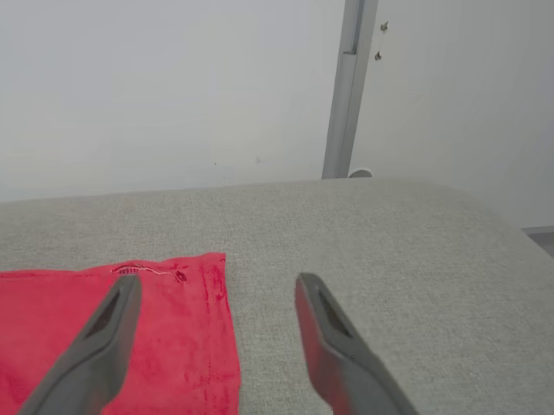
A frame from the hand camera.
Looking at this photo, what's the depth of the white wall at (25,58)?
I'd estimate 43.1 cm.
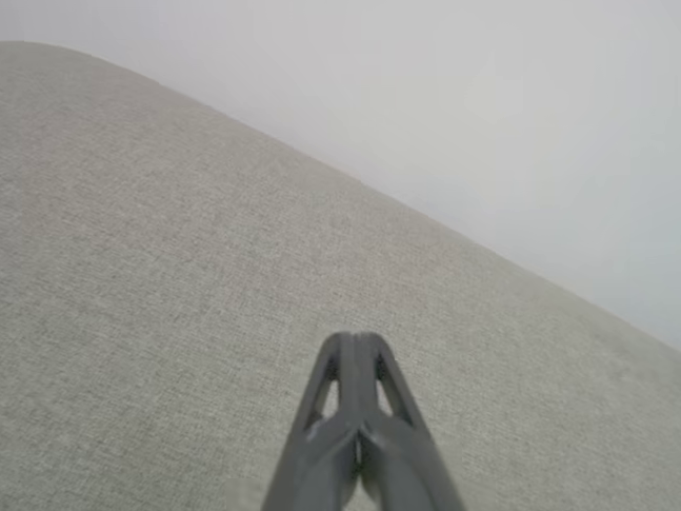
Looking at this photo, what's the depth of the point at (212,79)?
I'd estimate 61.8 cm.
